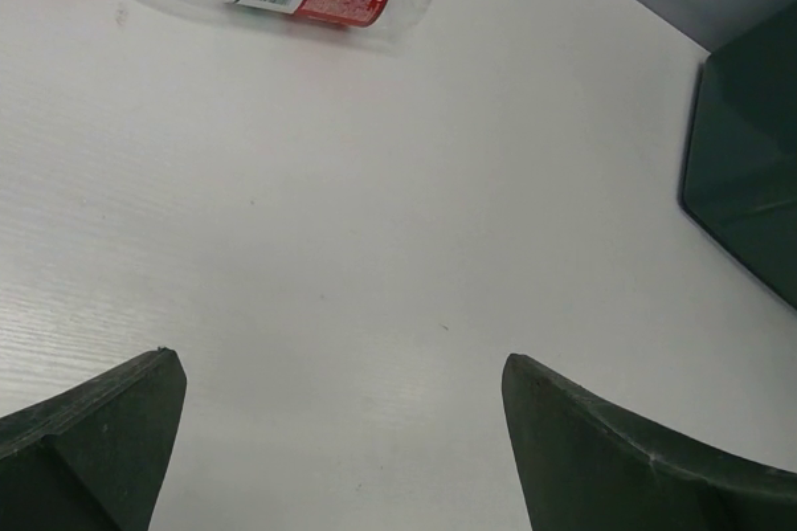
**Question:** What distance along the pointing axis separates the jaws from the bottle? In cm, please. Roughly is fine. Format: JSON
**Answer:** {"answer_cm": 29}

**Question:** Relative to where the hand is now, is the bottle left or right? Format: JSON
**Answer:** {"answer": "right"}

